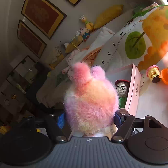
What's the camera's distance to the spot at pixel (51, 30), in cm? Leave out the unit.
155.3
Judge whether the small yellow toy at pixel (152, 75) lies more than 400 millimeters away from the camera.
No
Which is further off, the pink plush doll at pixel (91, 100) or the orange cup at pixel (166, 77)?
orange cup
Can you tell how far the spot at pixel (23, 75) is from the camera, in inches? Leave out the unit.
97.5
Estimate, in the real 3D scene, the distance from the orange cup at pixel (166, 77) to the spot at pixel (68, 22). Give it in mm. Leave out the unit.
1541
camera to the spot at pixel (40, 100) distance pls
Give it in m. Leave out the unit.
2.102
